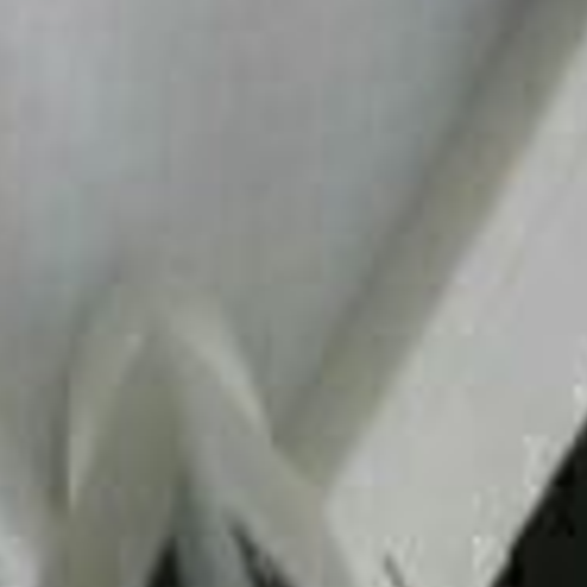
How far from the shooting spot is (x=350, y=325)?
7.30 inches

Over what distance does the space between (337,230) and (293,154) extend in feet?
0.038

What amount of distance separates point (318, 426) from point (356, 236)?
2.2cm

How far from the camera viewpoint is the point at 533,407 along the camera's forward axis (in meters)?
0.170

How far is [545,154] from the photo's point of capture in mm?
165

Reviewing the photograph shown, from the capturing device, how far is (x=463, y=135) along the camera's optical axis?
0.601ft

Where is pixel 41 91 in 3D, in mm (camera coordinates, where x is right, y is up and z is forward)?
(-43, 19, 169)

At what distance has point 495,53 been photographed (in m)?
0.186

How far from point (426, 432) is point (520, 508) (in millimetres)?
19

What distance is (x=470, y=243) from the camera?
0.543 ft

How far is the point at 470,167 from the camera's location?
6.95 inches

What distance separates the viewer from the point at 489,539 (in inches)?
6.75

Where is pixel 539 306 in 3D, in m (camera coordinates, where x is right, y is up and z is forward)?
(0.041, -0.001, 0.168)

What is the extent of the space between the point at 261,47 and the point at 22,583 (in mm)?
67

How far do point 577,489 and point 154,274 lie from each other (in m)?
0.090

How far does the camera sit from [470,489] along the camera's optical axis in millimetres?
170

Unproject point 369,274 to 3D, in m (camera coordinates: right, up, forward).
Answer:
(0.014, 0.002, 0.187)

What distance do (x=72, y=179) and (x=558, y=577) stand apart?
0.354 feet
